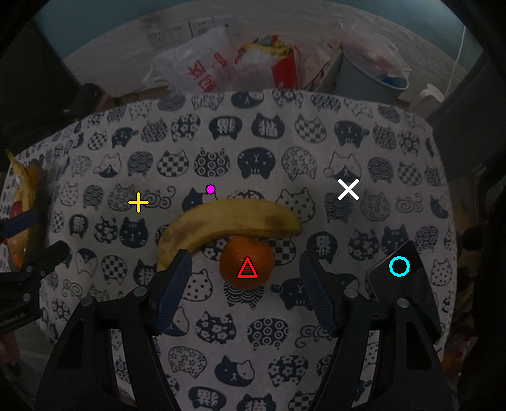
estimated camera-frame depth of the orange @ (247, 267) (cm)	14.9
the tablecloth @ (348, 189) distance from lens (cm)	19.4
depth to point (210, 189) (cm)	20.8
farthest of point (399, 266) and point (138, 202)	point (138, 202)
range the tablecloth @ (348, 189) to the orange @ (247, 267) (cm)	13.8
